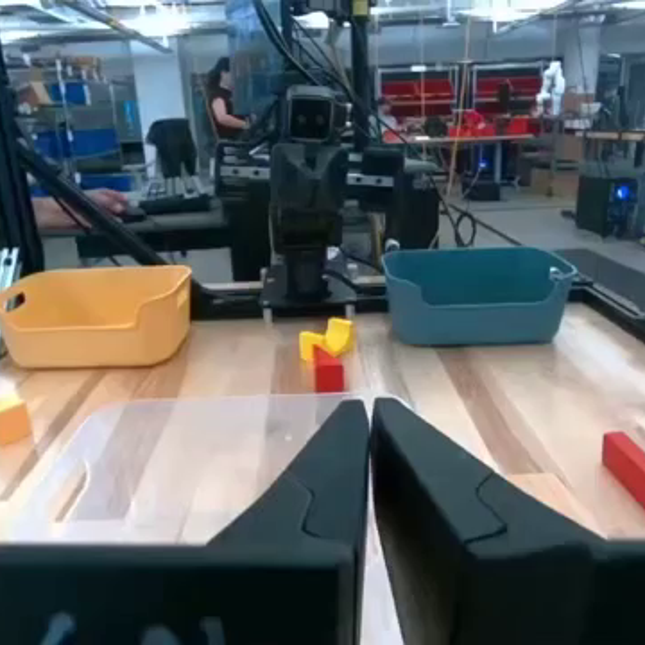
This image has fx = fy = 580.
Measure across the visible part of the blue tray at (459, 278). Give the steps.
Real span ≈ 18.8 cm
Edge pixels: (390, 298), (567, 294)
Apparent span = sqrt((567 - 390)^2 + (298 - 294)^2) = 177 px
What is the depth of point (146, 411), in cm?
51.3
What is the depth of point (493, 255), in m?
0.74
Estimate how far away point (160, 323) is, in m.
0.62
